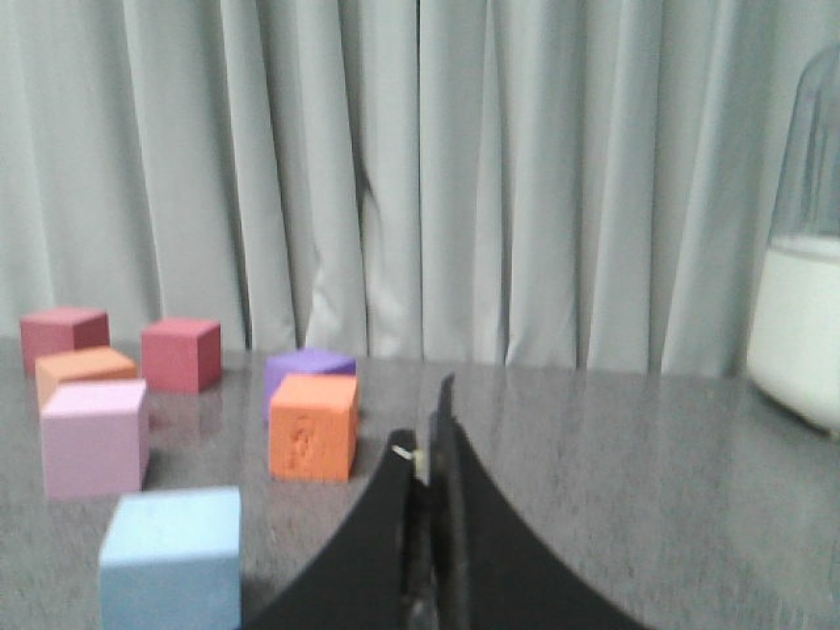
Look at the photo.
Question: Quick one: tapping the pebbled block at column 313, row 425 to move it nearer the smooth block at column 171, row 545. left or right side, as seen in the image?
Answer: Right.

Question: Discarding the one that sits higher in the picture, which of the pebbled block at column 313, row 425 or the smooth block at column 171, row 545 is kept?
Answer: The smooth block.

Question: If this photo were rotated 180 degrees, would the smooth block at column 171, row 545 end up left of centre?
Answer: No.

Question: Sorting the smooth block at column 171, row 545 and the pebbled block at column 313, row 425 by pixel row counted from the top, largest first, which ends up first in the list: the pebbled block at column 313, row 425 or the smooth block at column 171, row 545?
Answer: The smooth block.

